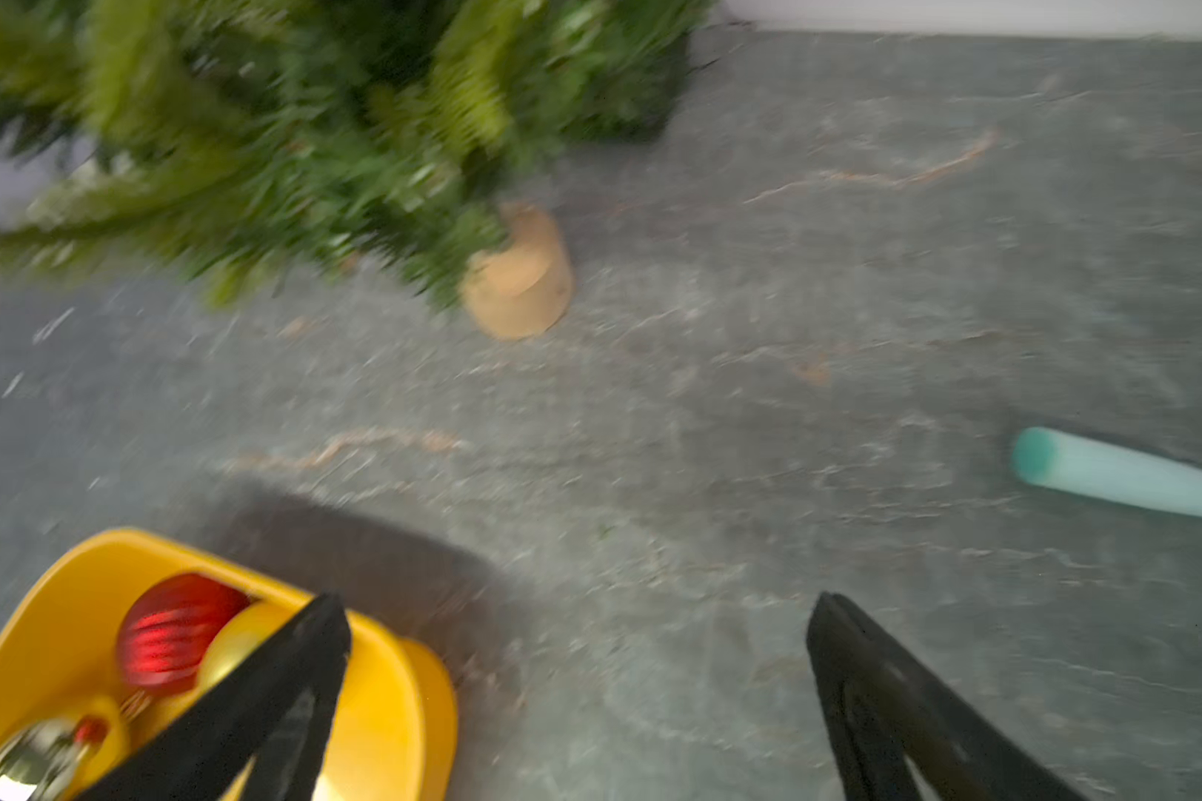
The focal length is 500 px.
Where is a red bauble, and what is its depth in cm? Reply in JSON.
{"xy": [178, 617], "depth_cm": 25.7}
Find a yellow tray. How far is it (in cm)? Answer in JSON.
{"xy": [49, 663], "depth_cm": 26.9}
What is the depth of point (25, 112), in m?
0.125
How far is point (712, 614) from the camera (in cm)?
25.4
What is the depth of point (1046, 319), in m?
0.285
